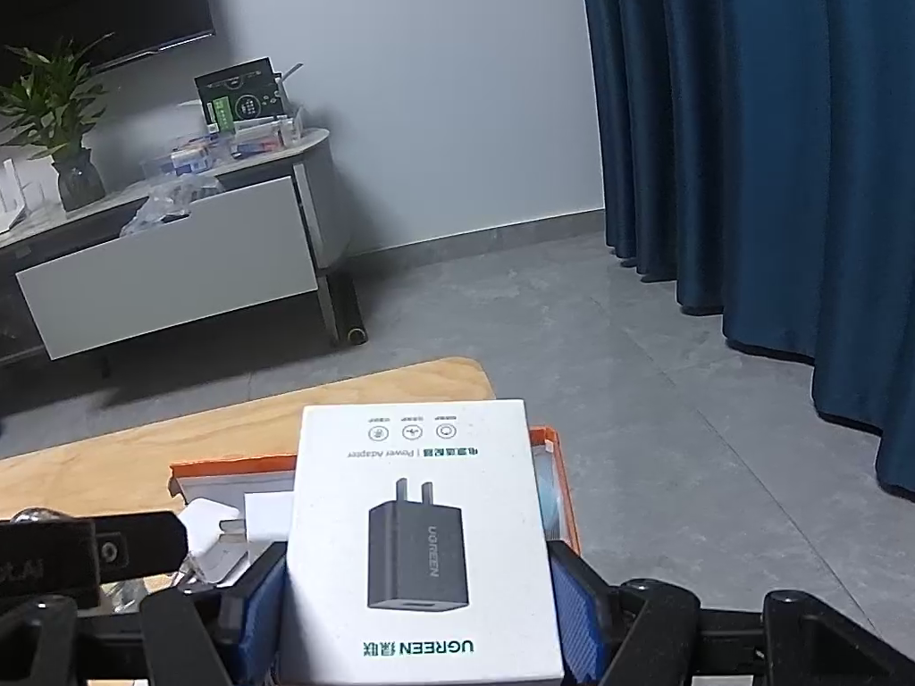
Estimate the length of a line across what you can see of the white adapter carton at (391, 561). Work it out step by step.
True size: about 5.2 cm
Endpoints: (288, 565), (547, 557)
Apparent size = sqrt((547 - 288)^2 + (565 - 557)^2) = 259 px
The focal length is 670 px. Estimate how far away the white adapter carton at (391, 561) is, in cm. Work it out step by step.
Depth = focal length * true size / apparent size = 670 * 5.2 / 259 = 13.5 cm
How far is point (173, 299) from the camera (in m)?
1.272
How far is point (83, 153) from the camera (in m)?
1.331
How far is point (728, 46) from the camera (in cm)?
96.0
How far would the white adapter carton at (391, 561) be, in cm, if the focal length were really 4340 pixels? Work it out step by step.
Depth = focal length * true size / apparent size = 4340 * 5.2 / 259 = 87.1 cm
